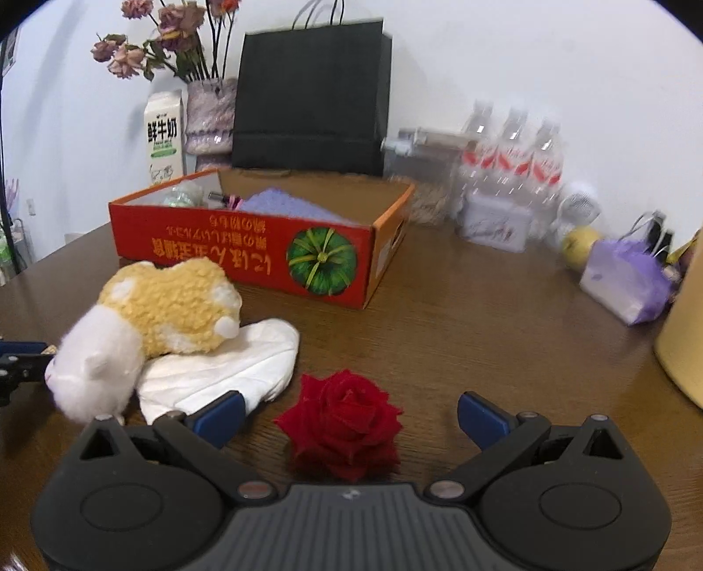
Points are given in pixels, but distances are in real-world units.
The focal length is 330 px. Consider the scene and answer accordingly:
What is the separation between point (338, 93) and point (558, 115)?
1.270 feet

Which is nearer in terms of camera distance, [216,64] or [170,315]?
[170,315]

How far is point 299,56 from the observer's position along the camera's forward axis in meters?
0.389

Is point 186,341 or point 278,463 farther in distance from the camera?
point 186,341

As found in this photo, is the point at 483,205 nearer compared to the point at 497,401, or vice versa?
the point at 497,401

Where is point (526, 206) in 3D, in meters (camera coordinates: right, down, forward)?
(0.295, -0.188, 0.476)

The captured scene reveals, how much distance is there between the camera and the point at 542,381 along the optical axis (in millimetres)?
206

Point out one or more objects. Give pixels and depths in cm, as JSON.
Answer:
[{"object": "rose", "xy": [343, 422], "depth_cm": 11.9}]

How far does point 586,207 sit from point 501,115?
21.4cm

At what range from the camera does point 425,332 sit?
0.248 meters

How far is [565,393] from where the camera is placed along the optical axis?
0.196 meters

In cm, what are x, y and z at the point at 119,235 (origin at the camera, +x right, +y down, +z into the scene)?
(-27.9, -9.7, 30.9)

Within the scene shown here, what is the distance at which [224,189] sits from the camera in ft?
1.604

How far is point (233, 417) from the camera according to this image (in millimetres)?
116

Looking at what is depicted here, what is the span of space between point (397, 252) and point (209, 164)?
1.328 ft

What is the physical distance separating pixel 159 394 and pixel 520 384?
230 mm

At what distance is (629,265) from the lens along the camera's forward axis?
0.276m

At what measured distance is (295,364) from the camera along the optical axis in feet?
0.674
